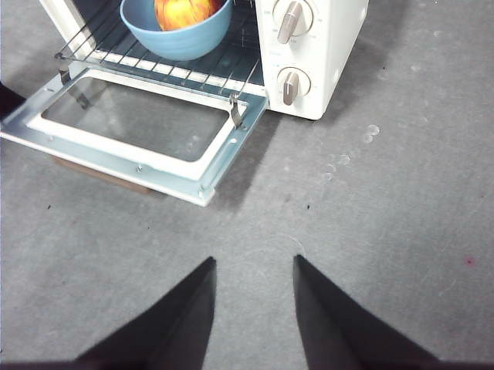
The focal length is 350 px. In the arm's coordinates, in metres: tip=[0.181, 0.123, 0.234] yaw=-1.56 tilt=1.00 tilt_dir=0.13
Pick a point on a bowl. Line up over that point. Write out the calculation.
Bowl: at (175, 43)
Where the gripper would land: (295, 366)
Error right in the picture ~ -0.093 m
Error up in the picture ~ 0.266 m
Picture right, in the arm's axes = (cos(yaw), sin(yaw)) = (cos(-1.56), sin(-1.56)) = (0.011, -1.000)
Picture up, in the arm's axes = (-sin(yaw), cos(yaw)) = (1.000, 0.011)
Move = error right * picture right + error up * picture up = -0.093 * (0.011, -1.000) + 0.266 * (1.000, 0.011) = (0.265, 0.096) m
New position = tip + move = (0.181, 0.123) + (0.265, 0.096) = (0.446, 0.219) m
Length of the move = sqrt(0.265**2 + 0.096**2) = 0.282 m
Lined up before the move (within 0.02 m)? 0.282 >= 0.02, so no
